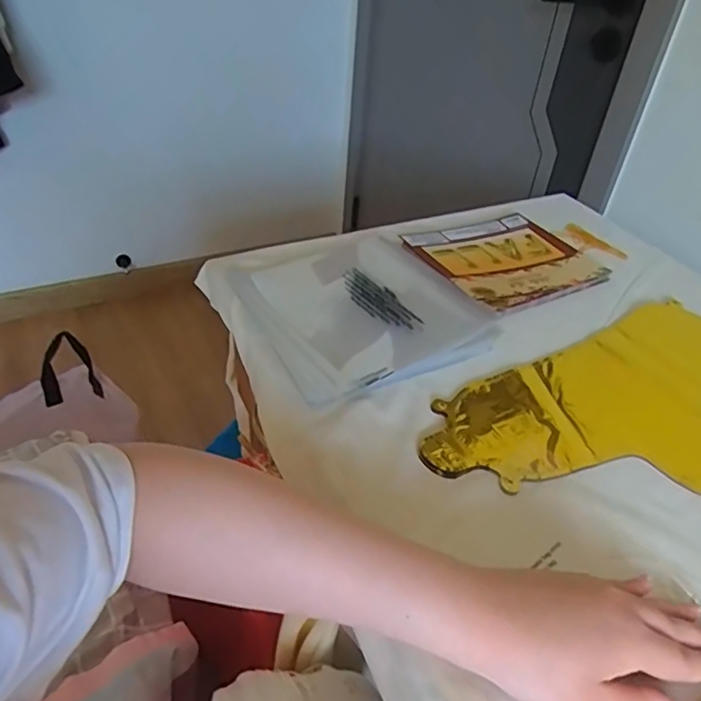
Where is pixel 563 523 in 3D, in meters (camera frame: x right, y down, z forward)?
(0.157, 0.128, 0.424)

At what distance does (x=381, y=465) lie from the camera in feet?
1.469

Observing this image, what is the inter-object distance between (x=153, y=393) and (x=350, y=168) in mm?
1023

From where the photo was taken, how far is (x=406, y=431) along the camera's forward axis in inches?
18.86

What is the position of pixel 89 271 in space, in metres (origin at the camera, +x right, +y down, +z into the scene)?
(-0.872, -0.263, 1.919)

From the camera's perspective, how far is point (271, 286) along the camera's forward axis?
605mm

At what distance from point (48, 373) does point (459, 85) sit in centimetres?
146.5

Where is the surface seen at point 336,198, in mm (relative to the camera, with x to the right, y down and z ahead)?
(-54, -588, 2223)

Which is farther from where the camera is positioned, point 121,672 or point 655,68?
point 655,68

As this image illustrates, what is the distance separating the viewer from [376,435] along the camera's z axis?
473 millimetres

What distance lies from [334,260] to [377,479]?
31.1cm

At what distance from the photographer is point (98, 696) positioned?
22.24 inches

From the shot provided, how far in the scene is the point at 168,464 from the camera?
348 millimetres

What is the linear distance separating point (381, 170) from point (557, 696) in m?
1.800

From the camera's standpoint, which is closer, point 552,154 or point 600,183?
point 600,183

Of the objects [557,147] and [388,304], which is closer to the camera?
[388,304]

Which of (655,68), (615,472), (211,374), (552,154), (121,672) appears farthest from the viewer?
(211,374)

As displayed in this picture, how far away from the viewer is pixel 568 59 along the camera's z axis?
1070 mm

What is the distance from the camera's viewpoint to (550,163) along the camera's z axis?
1178mm

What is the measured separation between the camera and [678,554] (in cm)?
41.4

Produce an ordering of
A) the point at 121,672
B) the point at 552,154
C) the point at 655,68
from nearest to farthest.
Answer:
the point at 121,672, the point at 655,68, the point at 552,154

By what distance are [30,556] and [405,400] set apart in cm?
31.2

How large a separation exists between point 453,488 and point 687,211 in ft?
2.652
